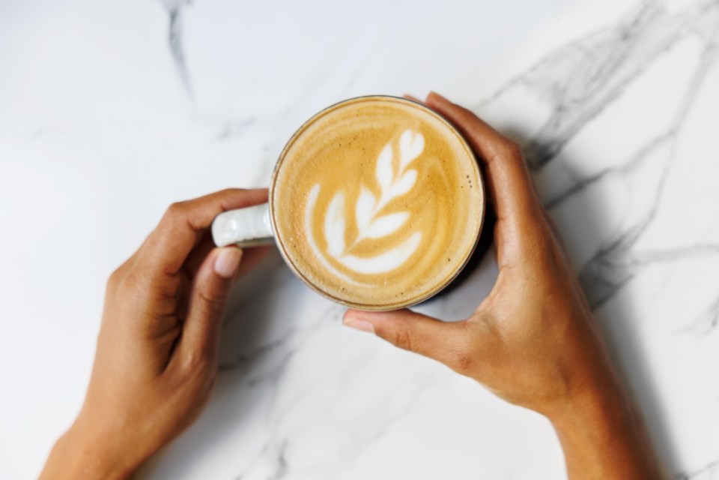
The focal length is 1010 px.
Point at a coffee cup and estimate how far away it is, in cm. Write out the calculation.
Pixel: (369, 203)
Opposite edges: (212, 232), (481, 183)
Apparent size = √((481 - 212)² + (232 - 183)²) = 273 px
Actual size ≈ 11.8 cm
Depth = focal length × actual size / apparent size = 1010 × 11.8 / 273 = 43.7 cm
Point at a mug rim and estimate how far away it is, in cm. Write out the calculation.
Pixel: (399, 303)
Opposite edges: (332, 105), (420, 301)
Apparent size = √((420 - 332)² + (301 - 105)²) = 215 px
Actual size ≈ 9.2 cm
Depth = focal length × actual size / apparent size = 1010 × 9.2 / 215 = 43.2 cm
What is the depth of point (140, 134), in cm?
51.1
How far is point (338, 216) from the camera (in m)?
0.437
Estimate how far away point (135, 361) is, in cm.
46.2
